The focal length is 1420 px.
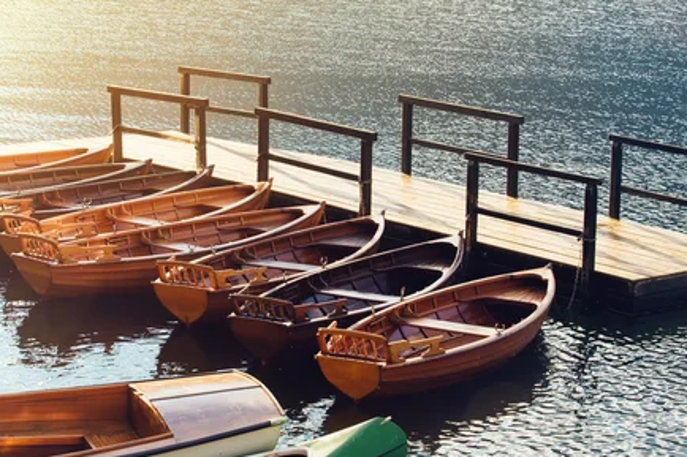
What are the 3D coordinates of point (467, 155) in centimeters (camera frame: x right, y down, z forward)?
(180, -106, 2068)

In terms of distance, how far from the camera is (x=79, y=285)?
64.2ft

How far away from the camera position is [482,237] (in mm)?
21058

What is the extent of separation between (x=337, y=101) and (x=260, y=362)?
24.4 meters

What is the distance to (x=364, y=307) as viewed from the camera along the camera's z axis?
60.2 feet

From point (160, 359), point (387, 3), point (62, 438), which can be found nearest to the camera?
point (62, 438)

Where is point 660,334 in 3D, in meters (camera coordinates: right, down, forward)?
(4.24, 1.42, 19.08)

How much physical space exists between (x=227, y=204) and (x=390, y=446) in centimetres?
990

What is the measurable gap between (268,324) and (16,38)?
1709 inches

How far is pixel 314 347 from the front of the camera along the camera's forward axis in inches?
686

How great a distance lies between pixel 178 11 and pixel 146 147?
41490 millimetres

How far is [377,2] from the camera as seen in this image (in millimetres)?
69300

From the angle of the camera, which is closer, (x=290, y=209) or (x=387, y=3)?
(x=290, y=209)

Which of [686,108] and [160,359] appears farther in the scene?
[686,108]

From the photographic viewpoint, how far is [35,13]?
220ft

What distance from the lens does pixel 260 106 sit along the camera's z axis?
24.6m

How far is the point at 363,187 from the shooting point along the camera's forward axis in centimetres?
2187

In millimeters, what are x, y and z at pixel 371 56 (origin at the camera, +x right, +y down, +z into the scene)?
(994, -6192, 51094)

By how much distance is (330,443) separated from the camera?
13218 millimetres

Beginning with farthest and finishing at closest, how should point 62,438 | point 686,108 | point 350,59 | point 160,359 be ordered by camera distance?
1. point 350,59
2. point 686,108
3. point 160,359
4. point 62,438

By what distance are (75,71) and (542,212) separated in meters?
30.0

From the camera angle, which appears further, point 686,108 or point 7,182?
point 686,108

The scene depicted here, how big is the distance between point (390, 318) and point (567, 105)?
24.5 meters
